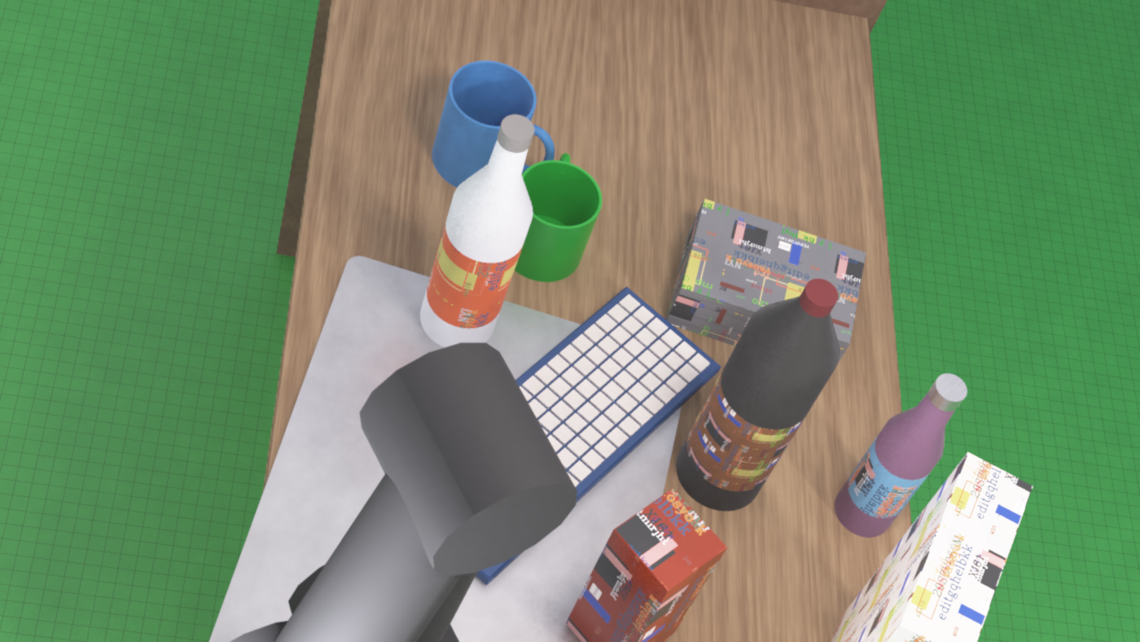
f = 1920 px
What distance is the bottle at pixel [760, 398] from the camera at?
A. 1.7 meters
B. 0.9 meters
A
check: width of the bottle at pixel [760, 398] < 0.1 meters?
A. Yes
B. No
A
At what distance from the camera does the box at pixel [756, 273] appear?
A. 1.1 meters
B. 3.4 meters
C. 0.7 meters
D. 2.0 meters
D
